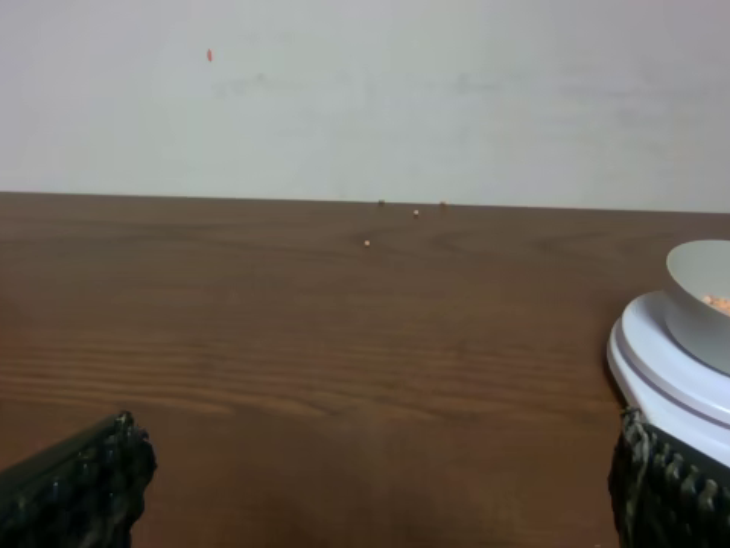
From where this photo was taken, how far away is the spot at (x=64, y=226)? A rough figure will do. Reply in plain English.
From the lens, the spot at (x=64, y=226) is about 56 cm away.
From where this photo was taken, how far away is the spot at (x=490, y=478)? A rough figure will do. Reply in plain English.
From the lens, the spot at (x=490, y=478) is about 28 cm away.
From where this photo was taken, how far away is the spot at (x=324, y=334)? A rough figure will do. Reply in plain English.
From the lens, the spot at (x=324, y=334) is about 39 cm away.
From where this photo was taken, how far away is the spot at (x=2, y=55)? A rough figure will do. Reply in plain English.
From the lens, the spot at (x=2, y=55) is about 56 cm away.
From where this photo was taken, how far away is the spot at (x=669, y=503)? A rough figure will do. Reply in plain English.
From the lens, the spot at (x=669, y=503) is about 8 cm away.
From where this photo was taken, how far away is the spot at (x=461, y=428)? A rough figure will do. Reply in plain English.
From the lens, the spot at (x=461, y=428) is about 31 cm away.
